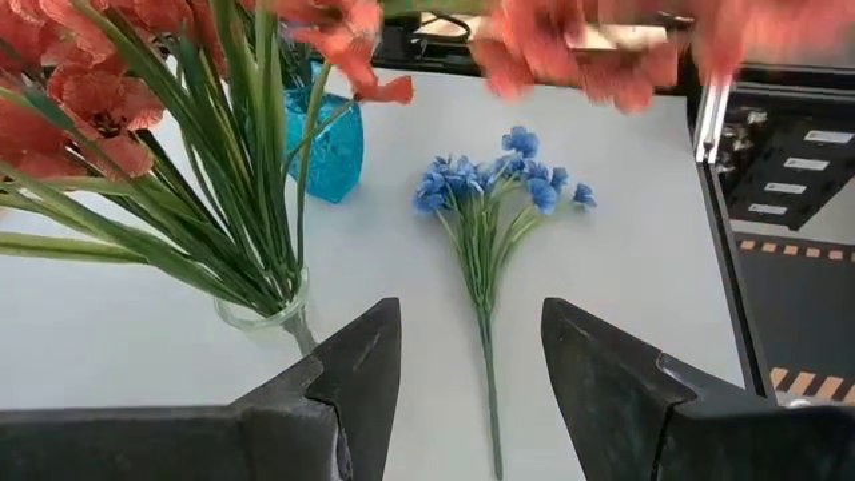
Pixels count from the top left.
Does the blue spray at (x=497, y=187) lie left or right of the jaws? right
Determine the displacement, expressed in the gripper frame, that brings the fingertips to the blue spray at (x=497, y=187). 55 millimetres to the right, 39 millimetres down and 332 millimetres forward
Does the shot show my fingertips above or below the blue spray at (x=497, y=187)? below
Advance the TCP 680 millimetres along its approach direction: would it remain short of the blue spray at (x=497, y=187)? no
